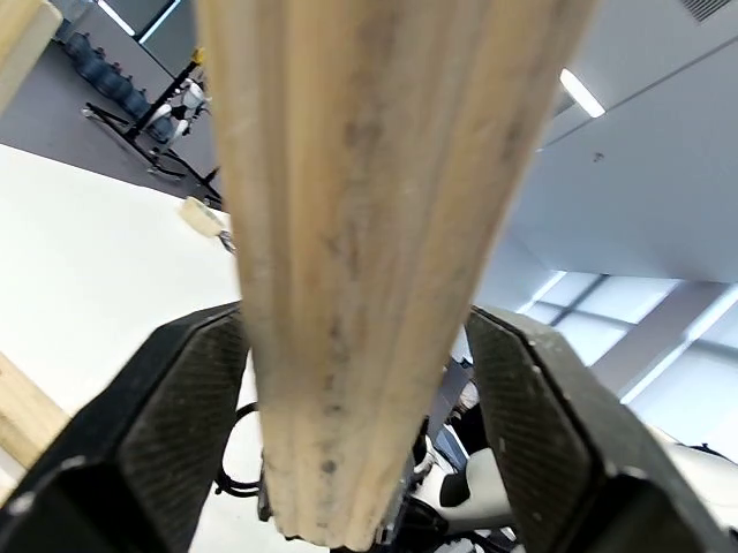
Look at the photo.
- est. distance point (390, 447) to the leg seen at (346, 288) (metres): 0.056
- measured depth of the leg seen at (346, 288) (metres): 0.068
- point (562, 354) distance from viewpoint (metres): 0.065
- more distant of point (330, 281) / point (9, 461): point (9, 461)
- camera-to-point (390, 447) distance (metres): 0.100
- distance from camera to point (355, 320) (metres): 0.071
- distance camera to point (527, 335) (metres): 0.070
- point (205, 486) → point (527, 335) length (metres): 0.072
